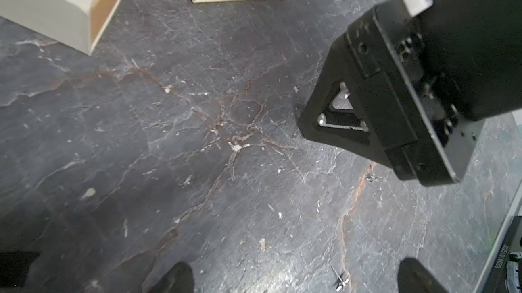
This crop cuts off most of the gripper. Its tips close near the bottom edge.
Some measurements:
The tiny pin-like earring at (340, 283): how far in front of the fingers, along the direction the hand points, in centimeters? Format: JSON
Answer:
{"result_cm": 5.3}
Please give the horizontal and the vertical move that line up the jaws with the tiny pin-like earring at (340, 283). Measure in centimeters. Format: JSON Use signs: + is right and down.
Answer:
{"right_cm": 3.1, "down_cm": 8.1}
